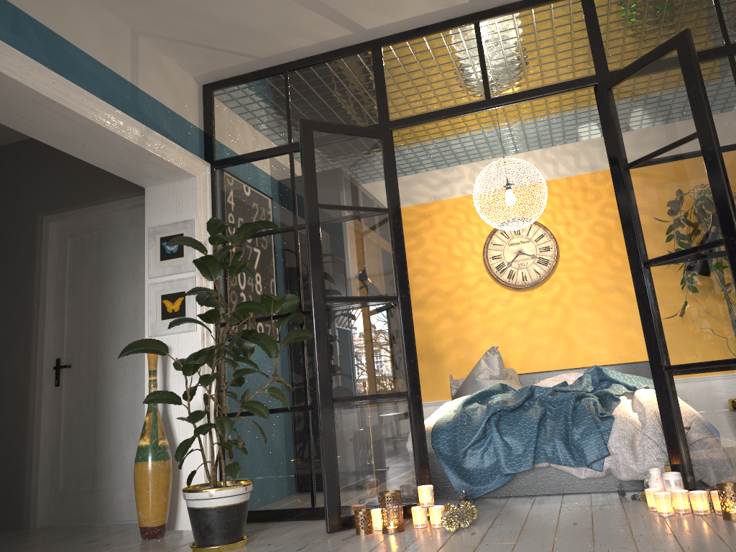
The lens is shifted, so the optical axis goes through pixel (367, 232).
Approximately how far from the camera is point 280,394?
11.3 feet

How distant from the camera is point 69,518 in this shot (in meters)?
4.48

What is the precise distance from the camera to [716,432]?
302 centimetres

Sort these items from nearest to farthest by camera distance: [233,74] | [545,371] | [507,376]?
[233,74], [507,376], [545,371]

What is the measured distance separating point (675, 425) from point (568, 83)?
6.55 feet

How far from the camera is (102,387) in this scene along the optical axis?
4652 millimetres

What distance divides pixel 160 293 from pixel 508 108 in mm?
3245

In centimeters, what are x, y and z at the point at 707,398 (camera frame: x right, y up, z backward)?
(164, -80, -307)

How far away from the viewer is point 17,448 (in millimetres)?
4613

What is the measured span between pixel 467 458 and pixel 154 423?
1889mm

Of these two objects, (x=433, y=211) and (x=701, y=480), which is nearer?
(x=701, y=480)

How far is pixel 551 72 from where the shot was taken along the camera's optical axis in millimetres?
3874

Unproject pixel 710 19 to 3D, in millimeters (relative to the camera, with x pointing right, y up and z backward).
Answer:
(1964, 1225, -3647)

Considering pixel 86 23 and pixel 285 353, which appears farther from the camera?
pixel 285 353

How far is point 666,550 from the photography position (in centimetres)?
237

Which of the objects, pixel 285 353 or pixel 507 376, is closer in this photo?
pixel 285 353

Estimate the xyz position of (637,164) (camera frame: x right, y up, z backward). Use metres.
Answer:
(1.48, 0.37, -3.49)

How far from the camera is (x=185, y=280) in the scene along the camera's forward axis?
4.18 m

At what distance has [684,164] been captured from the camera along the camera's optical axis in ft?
10.6

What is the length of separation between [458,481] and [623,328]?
2728 millimetres

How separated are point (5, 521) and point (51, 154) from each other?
2.76 metres

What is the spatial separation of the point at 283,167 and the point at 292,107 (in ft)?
1.44

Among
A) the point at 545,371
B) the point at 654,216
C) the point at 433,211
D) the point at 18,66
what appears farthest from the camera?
the point at 433,211
